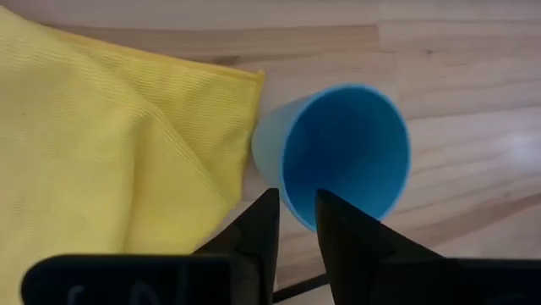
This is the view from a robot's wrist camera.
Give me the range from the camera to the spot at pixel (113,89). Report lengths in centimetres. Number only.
17.2
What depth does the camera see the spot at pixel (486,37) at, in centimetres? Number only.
29.6
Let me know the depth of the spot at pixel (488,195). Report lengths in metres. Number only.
0.329
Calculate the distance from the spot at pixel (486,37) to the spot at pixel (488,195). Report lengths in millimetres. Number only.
182
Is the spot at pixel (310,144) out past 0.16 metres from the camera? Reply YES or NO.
YES
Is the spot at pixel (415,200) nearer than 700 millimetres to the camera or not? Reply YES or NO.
YES
